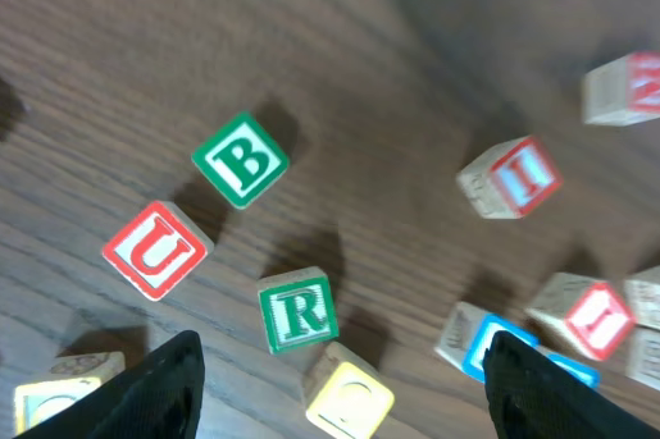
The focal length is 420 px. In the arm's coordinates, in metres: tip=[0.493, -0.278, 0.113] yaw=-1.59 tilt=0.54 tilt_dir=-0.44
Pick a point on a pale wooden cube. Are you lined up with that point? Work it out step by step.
Pale wooden cube: pixel (77, 374)
Going straight down, the gripper lands at: (291, 294)
Gap right in the picture ≈ -0.084 m
Gap up in the picture ≈ -0.032 m
Picture right, in the arm's axes = (cos(yaw), sin(yaw)) = (cos(-1.59), sin(-1.59)) = (-0.019, -1.000)
Picture up, in the arm's axes = (-sin(yaw), cos(yaw)) = (1.000, -0.019)
Move = gap right × picture right + gap up × picture up = -0.084 × (-0.019, -1.000) + (-0.032) × (1.000, -0.019) = (-0.030, 0.085) m
New position = tip + move = (0.493, -0.278) + (-0.030, 0.085) = (0.463, -0.193) m
Length of the move = √((-0.030)² + 0.085²) = 0.090 m
Lined up (within 0.02 m)? 0.090 ≥ 0.02, so no
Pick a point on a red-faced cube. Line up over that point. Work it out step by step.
Red-faced cube: pixel (160, 247)
Going straight down, the gripper lands at: (291, 294)
Gap right in the picture ≈ -0.052 m
Gap up in the picture ≈ 0.019 m
Picture right, in the arm's axes = (cos(yaw), sin(yaw)) = (cos(-1.59), sin(-1.59)) = (-0.019, -1.000)
Picture up, in the arm's axes = (-sin(yaw), cos(yaw)) = (1.000, -0.019)
Move = gap right × picture right + gap up × picture up = -0.052 × (-0.019, -1.000) + 0.019 × (1.000, -0.019) = (0.020, 0.052) m
New position = tip + move = (0.493, -0.278) + (0.020, 0.052) = (0.513, -0.226) m
Length of the move = √(0.020² + 0.052²) = 0.056 m
Lined up before the move (within 0.02 m)? 0.056 ≥ 0.02, so no
